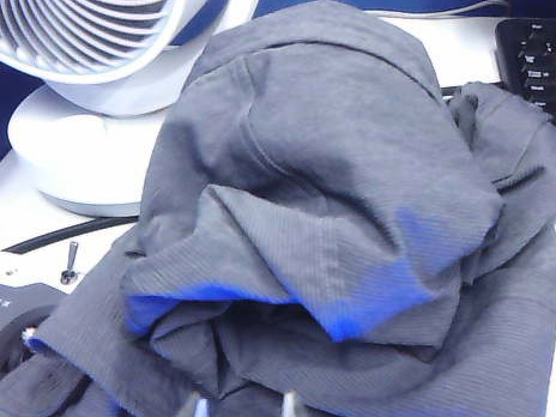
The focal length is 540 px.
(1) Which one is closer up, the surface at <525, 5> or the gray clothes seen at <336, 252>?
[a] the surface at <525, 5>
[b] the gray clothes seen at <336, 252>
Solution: b
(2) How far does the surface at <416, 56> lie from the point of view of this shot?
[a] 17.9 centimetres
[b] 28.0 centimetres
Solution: b
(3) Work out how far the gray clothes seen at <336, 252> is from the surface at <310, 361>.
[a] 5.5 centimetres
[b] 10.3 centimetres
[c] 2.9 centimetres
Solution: a
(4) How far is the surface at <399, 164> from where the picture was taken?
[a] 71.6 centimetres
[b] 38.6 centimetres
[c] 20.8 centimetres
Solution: c
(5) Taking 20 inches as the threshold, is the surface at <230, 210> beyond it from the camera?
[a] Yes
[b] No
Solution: b
